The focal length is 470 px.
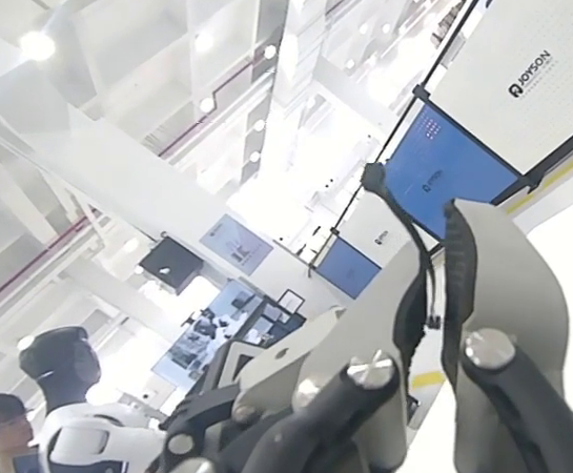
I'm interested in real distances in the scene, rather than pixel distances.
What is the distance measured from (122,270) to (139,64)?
6.493ft

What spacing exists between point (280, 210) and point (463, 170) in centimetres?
327.2

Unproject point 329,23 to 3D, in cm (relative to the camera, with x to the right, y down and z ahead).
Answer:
(53.8, -250.8, 571.8)

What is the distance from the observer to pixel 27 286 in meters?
5.173

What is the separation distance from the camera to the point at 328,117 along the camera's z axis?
19.607ft

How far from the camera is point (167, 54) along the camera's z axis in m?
4.831

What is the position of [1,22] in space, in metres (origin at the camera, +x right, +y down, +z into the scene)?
(-1.507, -1.244, 3.534)

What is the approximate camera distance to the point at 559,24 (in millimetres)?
1820

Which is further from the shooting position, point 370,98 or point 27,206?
point 370,98

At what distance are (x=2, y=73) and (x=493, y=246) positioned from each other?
12.541 ft

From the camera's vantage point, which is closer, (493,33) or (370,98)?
(493,33)

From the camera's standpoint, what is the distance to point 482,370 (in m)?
0.076

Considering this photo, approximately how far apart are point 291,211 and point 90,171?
2292 millimetres

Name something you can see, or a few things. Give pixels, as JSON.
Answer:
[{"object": "zip tie", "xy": [401, 225]}]

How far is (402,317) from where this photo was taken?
100 mm

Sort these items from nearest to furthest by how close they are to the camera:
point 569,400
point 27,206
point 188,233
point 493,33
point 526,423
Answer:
point 526,423, point 569,400, point 493,33, point 188,233, point 27,206

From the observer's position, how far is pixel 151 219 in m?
4.118

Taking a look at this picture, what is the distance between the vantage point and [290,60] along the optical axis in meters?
5.682
